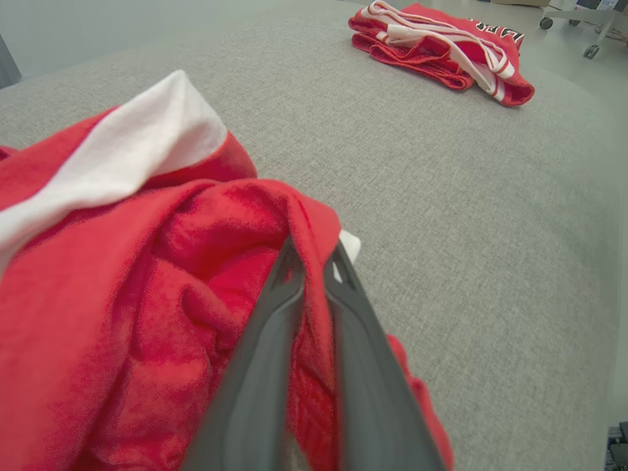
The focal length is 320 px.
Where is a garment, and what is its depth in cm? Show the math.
Pixel: (461, 51)
Edges: (351, 18), (519, 70)
Span in the image = √((519 − 351)² + (70 − 18)²) = 176 px
Physical span ≈ 17.6 cm
Distance from the camera = focal length × physical span ÷ span in the image = 320 × 17.6 ÷ 176 = 32.0 cm
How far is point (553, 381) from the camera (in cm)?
15.0
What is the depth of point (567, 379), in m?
0.152
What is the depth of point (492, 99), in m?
0.308
